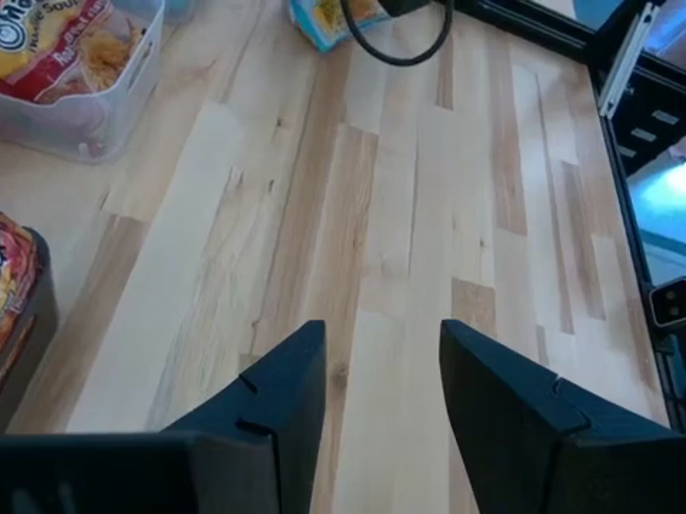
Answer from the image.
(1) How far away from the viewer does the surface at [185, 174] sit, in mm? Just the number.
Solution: 396
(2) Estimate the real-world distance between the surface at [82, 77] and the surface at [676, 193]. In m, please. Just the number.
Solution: 2.451
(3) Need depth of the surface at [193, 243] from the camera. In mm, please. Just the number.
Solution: 368
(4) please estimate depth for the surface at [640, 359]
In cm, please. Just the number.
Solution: 46.3
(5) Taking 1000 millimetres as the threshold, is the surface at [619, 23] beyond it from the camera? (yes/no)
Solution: no
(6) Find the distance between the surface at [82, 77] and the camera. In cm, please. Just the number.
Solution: 34.9
